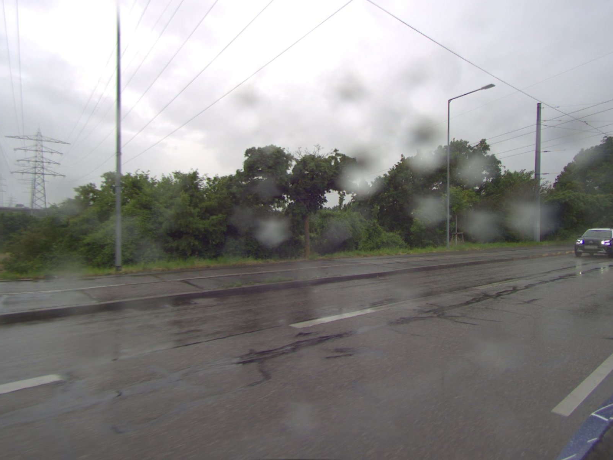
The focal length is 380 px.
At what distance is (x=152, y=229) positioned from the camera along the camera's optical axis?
13.7 metres

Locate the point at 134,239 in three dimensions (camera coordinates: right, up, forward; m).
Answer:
(-6.02, -0.32, 13.21)

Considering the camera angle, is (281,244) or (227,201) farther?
(281,244)

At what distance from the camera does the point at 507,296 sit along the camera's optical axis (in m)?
8.41

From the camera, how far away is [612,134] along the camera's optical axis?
65.4 metres

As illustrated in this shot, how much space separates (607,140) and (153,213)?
78458mm

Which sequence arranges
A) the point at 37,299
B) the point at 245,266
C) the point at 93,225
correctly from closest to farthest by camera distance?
the point at 37,299
the point at 245,266
the point at 93,225

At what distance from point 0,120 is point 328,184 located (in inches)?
413

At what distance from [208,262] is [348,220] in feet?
33.4

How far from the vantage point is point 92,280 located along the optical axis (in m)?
8.77

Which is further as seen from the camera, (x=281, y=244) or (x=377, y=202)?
(x=377, y=202)

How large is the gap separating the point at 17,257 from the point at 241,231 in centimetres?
886

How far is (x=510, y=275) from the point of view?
11.7m

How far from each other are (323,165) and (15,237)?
1300 centimetres

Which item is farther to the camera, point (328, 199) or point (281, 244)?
point (281, 244)

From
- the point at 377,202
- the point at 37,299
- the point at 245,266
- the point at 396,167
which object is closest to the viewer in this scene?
the point at 37,299

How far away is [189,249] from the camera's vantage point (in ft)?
47.4

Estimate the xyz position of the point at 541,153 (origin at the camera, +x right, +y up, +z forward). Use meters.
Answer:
(19.49, 6.08, 32.00)

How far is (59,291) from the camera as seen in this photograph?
7632 millimetres

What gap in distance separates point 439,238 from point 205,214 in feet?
62.8

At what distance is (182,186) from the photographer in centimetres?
1469

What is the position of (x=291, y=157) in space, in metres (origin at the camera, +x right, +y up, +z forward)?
(-0.55, 2.59, 14.02)

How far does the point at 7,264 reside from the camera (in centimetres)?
1407
